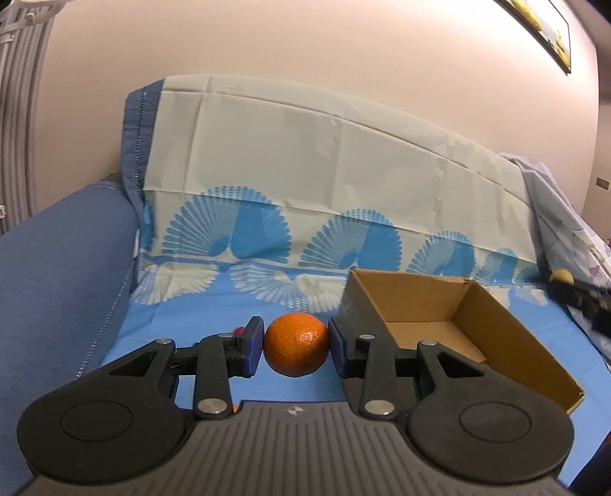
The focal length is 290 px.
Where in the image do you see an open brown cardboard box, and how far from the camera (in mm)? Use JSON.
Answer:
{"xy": [458, 329], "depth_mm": 512}

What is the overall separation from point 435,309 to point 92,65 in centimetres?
106.3

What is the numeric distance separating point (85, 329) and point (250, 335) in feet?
0.980

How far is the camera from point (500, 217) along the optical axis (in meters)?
0.782

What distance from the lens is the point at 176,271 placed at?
22.14 inches

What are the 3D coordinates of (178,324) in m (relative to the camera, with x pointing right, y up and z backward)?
(-0.193, -0.110, -0.424)

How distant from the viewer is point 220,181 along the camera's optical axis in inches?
21.72

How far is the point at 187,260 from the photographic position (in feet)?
1.896

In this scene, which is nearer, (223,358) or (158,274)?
(223,358)

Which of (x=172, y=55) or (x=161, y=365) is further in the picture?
(x=172, y=55)

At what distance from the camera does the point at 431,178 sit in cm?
68.5

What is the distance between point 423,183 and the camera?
26.85 inches

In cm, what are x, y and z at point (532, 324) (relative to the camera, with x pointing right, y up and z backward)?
(70.1, -20.6, -61.7)

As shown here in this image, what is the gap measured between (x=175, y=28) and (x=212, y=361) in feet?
2.738

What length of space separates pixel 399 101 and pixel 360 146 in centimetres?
29.4

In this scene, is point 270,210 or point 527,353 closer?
point 527,353

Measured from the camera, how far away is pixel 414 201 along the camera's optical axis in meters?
0.687

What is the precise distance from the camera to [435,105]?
756mm
